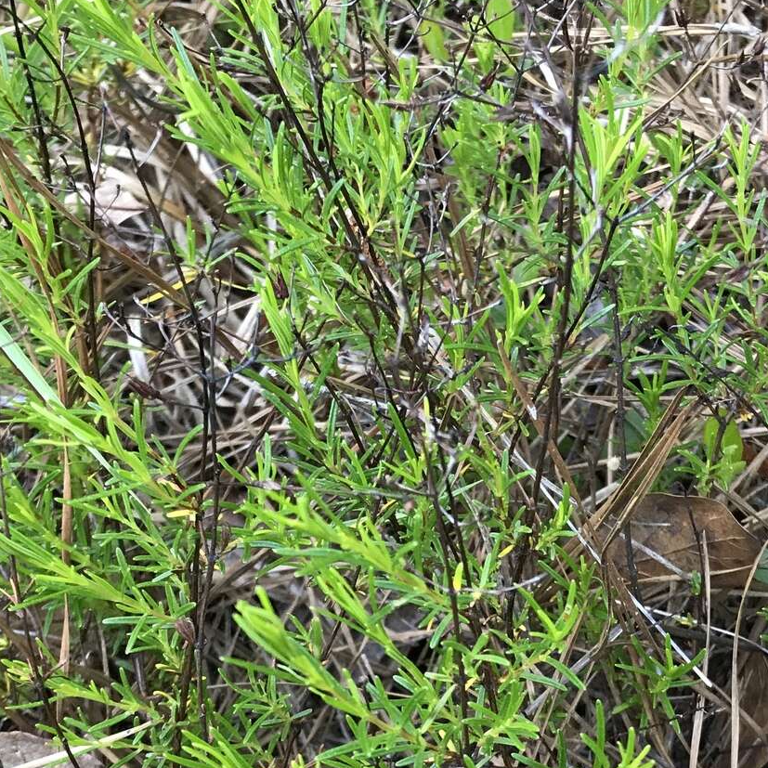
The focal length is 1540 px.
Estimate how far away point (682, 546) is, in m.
0.37
